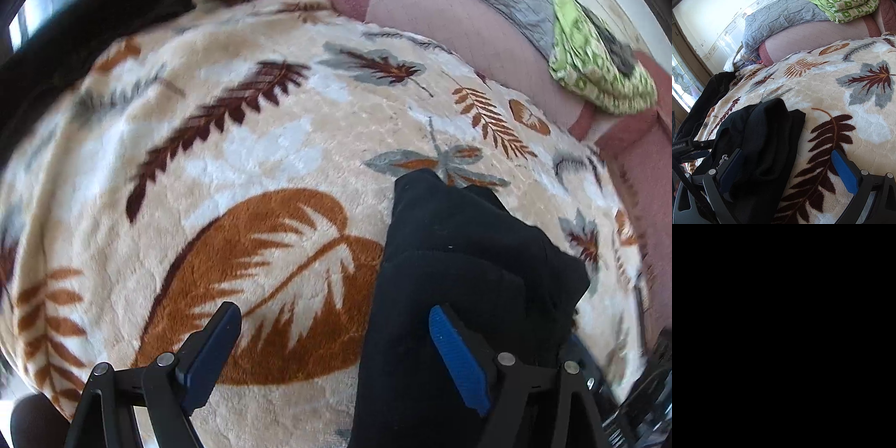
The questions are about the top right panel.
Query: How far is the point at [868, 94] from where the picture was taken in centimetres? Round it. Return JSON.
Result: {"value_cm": 13}
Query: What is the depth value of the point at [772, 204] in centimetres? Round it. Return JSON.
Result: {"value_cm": 8}
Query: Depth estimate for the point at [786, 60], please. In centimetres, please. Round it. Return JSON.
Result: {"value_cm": 49}
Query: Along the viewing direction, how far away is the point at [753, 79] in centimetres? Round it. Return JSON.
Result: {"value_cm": 55}
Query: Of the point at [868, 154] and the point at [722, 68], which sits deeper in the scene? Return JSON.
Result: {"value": "point at [722, 68]"}
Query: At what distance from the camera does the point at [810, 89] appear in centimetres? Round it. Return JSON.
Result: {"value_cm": 21}
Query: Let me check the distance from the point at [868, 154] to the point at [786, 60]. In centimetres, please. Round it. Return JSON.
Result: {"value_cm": 52}
